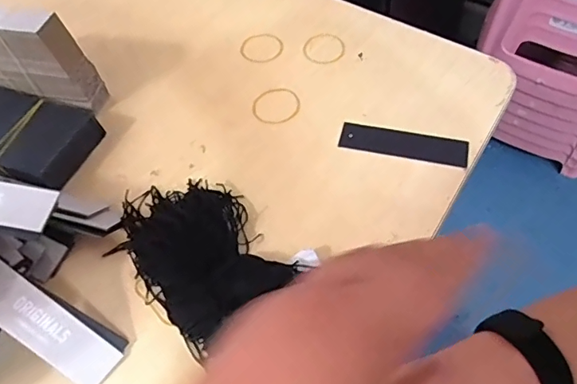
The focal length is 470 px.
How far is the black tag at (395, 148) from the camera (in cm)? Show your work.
Endpoints: (340, 134), (468, 155)
Actual size ≈ 13.0 cm
Apparent size = sqrt((468 - 340)^2 + (155 - 134)^2) = 130 px
Distance = focal length * actual size / apparent size = 470 * 13.0 / 130 = 47.0 cm
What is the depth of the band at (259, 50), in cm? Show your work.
Endpoints: (239, 48), (283, 48)
Actual size ≈ 5.1 cm
Apparent size = 283 - 239 = 44 px
Distance = focal length * actual size / apparent size = 470 * 5.1 / 44 = 54.5 cm
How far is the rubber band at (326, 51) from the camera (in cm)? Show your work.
Endpoints: (302, 49), (345, 49)
Actual size ≈ 5.0 cm
Apparent size = 345 - 302 = 43 px
Distance = focal length * actual size / apparent size = 470 * 5.0 / 43 = 54.7 cm
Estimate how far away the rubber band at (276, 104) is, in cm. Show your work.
Endpoints: (251, 107), (300, 107)
Actual size ≈ 5.2 cm
Apparent size = 300 - 251 = 49 px
Distance = focal length * actual size / apparent size = 470 * 5.2 / 49 = 49.9 cm
